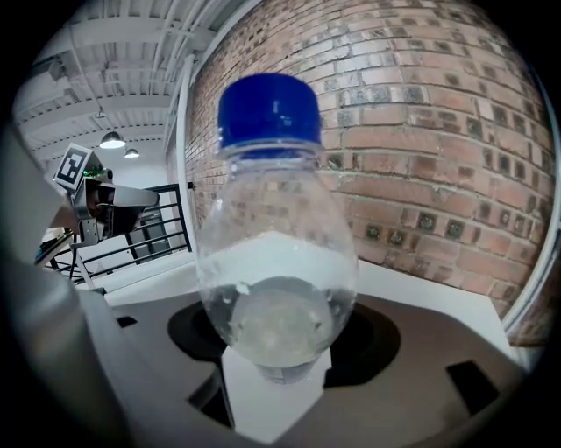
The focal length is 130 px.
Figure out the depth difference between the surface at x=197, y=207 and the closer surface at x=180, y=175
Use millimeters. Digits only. 295
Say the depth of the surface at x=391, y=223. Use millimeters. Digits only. 280
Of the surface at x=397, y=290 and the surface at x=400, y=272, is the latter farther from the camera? Yes
